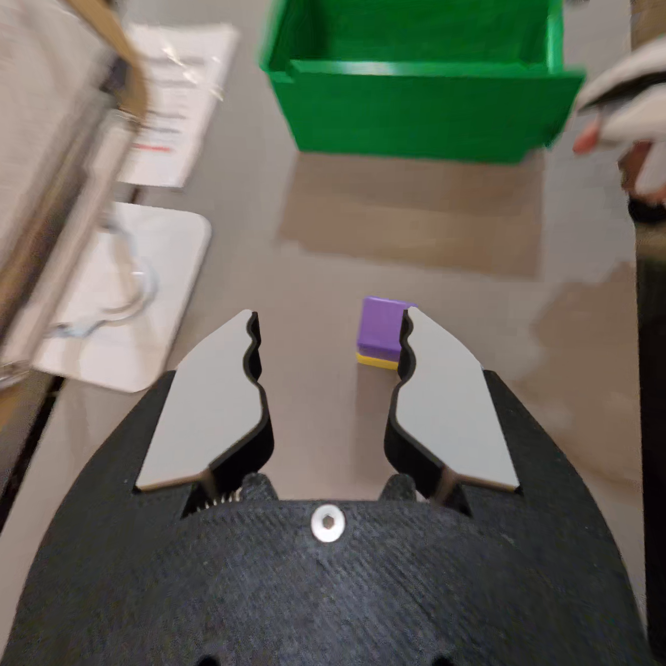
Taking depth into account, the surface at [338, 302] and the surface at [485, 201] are 20.4 cm apart.
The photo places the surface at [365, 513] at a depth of 5.1 cm.
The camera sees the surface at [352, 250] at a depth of 32.1 cm.
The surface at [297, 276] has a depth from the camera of 32.2 cm.
